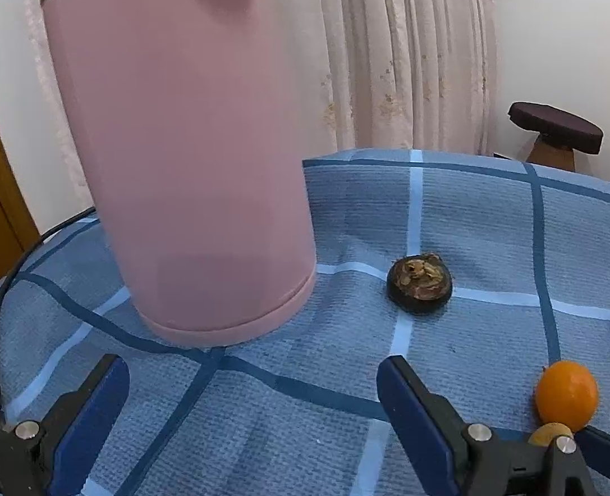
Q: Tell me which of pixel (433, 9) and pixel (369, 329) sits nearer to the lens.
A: Pixel (369, 329).
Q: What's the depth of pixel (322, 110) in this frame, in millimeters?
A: 1074 millimetres.
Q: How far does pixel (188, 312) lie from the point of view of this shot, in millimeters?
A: 189 millimetres.
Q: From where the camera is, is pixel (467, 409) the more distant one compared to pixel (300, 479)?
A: Yes.
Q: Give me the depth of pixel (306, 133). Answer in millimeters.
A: 1096 millimetres.
